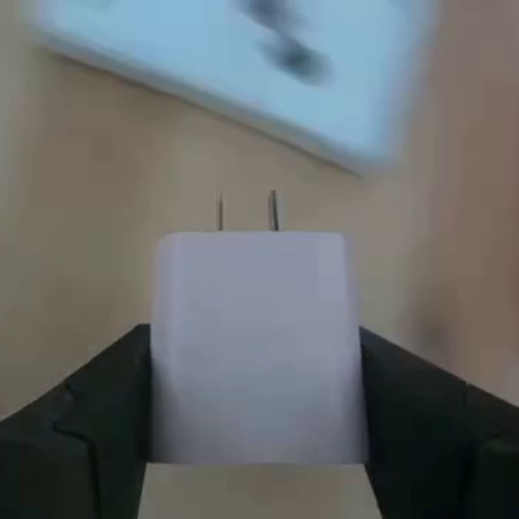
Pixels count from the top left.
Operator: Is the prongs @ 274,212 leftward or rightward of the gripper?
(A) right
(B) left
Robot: (A) right
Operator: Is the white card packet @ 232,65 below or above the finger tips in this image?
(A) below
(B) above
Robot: (B) above
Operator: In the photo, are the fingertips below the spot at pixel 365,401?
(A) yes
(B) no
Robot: (B) no
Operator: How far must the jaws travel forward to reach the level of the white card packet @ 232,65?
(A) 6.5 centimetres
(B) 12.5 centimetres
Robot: (A) 6.5 centimetres
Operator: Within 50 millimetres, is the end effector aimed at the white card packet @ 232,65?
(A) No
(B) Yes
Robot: (A) No
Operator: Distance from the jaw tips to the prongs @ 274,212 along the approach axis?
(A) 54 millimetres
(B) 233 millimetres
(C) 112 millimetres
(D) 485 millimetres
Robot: (A) 54 millimetres
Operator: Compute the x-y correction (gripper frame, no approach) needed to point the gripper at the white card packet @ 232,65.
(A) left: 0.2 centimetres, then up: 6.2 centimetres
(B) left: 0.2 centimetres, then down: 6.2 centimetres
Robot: (A) left: 0.2 centimetres, then up: 6.2 centimetres
